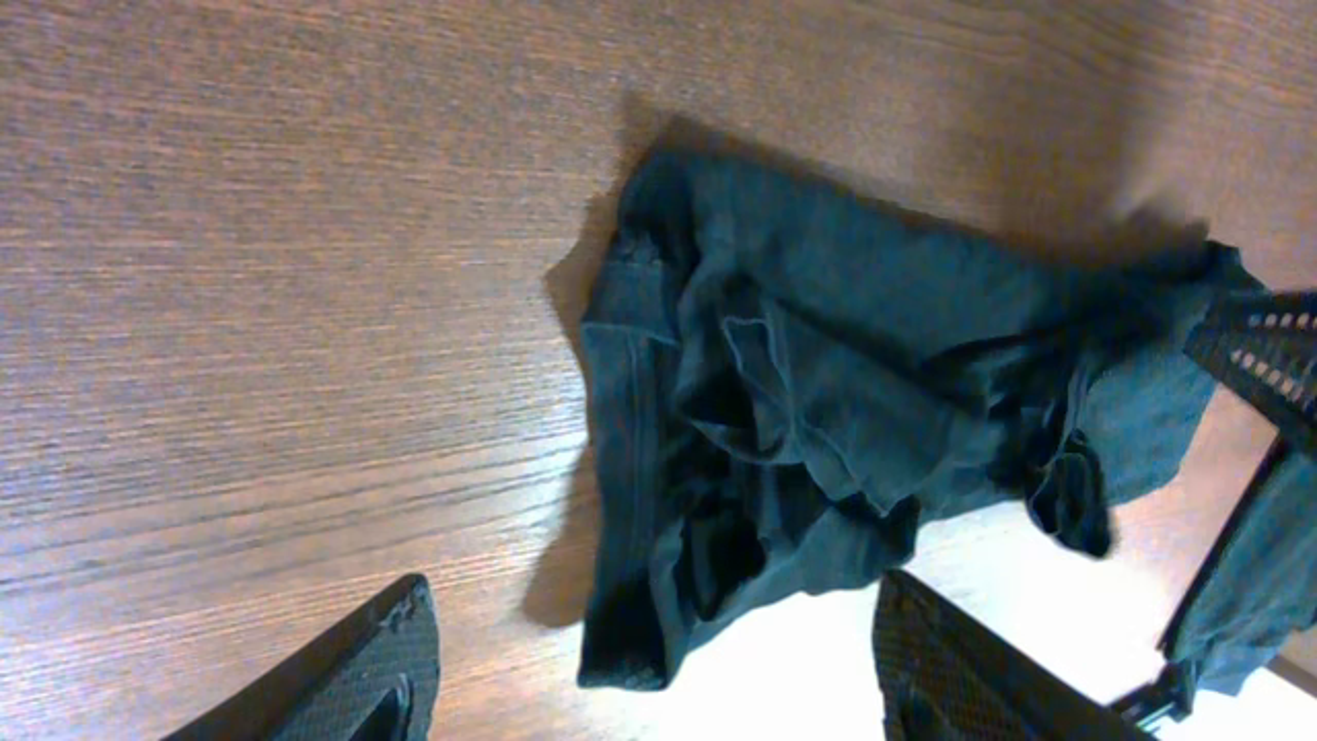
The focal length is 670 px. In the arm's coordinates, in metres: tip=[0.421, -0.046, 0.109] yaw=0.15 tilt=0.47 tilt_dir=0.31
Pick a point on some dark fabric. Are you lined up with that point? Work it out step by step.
Dark fabric: at (867, 377)
Where the gripper would land: (470, 348)
Offset right in the picture ≈ 0.131 m
Offset up in the picture ≈ -0.024 m
Picture right, in the arm's axes = (cos(yaw), sin(yaw)) = (cos(0.15), sin(0.15)) = (0.989, 0.149)
Picture up, in the arm's axes = (-sin(yaw), cos(yaw)) = (-0.149, 0.989)
Move = offset right * picture right + offset up * picture up = 0.131 * (0.989, 0.149) + (-0.024) * (-0.149, 0.989) = (0.133, -0.004) m
New position = tip + move = (0.421, -0.046) + (0.133, -0.004) = (0.554, -0.050) m
Length of the move = sqrt(0.133^2 + (-0.004)^2) = 0.133 m
Lined up (within 0.02 m)? 0.133 >= 0.02, so no
